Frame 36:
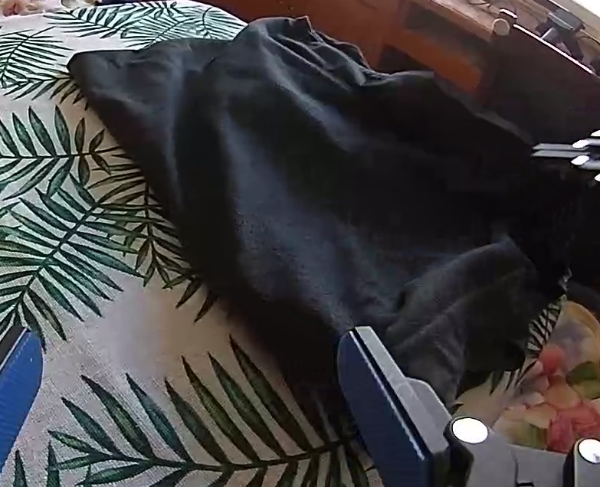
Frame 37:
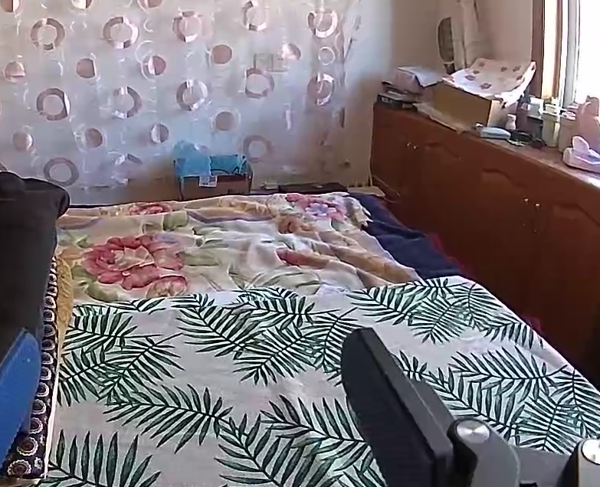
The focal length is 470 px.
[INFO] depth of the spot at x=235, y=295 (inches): 21.6
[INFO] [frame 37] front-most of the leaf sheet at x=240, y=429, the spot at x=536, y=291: leaf sheet at x=240, y=429
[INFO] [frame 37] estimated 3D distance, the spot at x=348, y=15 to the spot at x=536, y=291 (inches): 59.5
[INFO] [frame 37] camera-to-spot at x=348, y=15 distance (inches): 84.0
